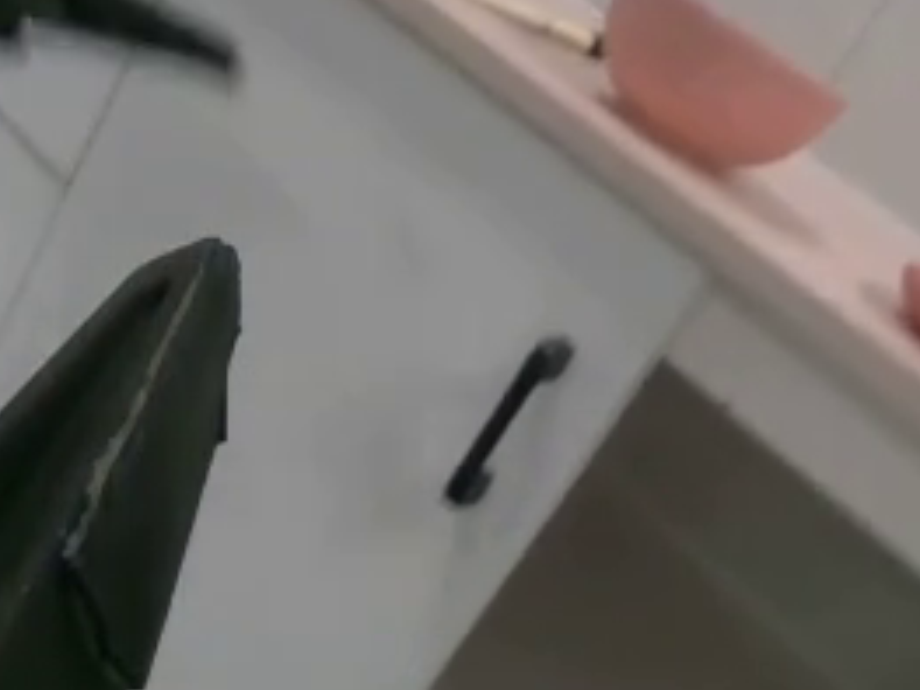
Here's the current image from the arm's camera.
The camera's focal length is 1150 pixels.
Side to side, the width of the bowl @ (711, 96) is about 72 mm.
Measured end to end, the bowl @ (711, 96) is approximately 121 mm.
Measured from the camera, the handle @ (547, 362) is 572 mm away.
